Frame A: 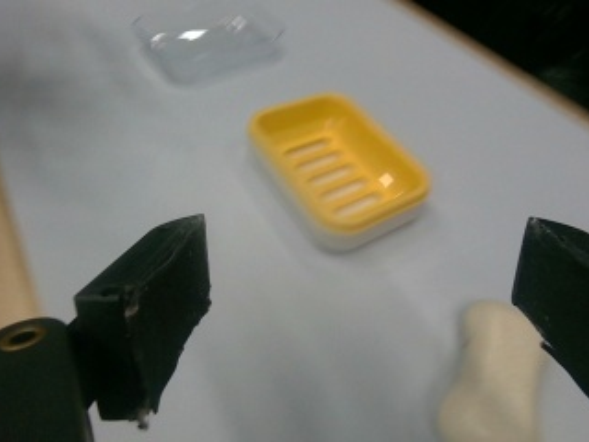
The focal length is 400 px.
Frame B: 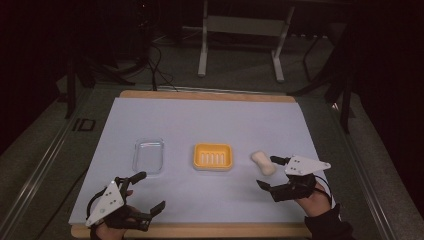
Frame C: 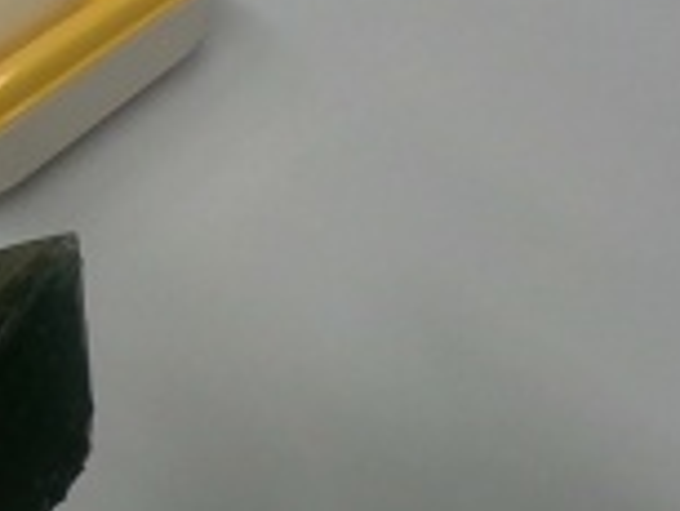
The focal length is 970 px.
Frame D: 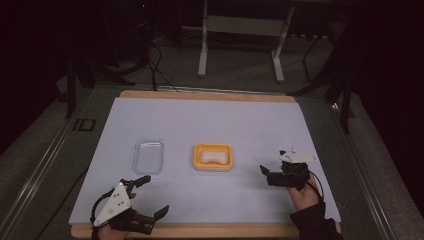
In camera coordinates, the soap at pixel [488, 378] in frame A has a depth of 7.7 in.
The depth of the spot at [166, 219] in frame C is 8.8 in.
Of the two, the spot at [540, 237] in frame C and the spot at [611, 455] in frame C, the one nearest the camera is the spot at [611, 455] in frame C.
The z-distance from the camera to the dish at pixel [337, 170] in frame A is 12.3 in.
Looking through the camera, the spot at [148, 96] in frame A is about 14.5 in away.
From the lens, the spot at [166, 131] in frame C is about 9.4 in away.
